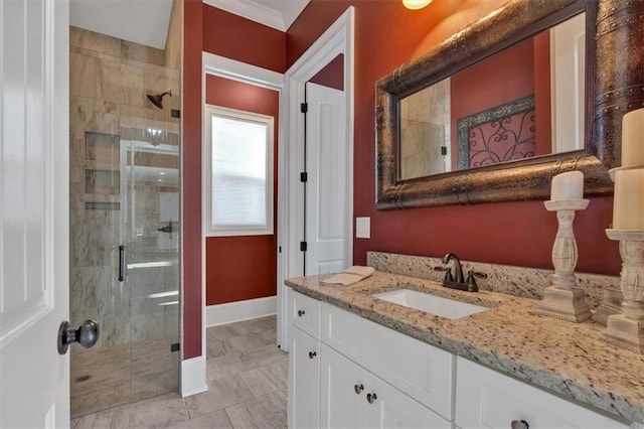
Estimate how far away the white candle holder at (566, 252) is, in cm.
81.4
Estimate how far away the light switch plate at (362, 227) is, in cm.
182.0
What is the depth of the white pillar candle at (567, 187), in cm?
81.1
